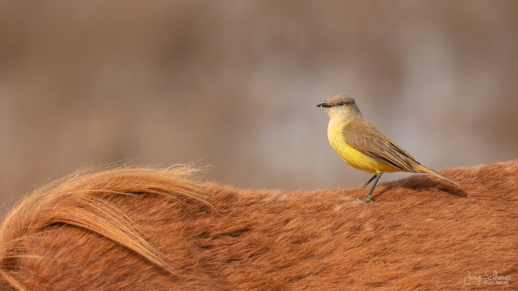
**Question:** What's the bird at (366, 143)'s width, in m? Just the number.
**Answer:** 0.052

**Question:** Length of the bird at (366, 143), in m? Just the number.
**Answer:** 0.183

